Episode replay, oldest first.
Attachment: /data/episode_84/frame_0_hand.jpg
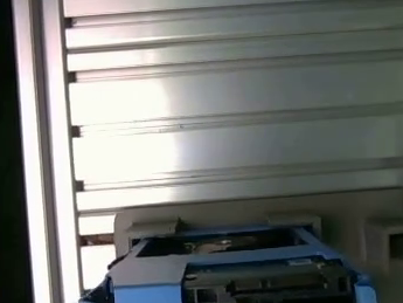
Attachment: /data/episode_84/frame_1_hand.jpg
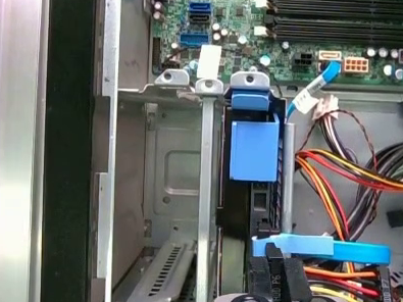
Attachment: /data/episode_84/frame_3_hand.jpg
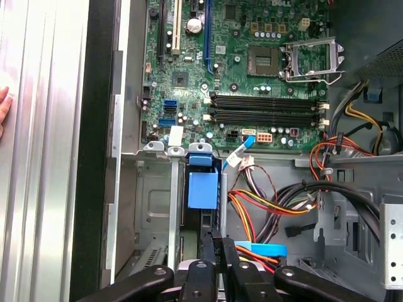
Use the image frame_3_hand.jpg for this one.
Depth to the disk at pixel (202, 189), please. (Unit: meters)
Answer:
~0.178 metres
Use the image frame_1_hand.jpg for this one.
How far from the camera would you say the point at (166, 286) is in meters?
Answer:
~0.245 metres
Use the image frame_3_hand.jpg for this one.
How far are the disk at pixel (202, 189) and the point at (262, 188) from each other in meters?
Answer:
~0.174 metres
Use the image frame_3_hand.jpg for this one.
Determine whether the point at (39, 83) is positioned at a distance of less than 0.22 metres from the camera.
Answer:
No
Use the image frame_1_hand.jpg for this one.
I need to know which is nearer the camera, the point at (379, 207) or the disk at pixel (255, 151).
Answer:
The disk at pixel (255, 151)
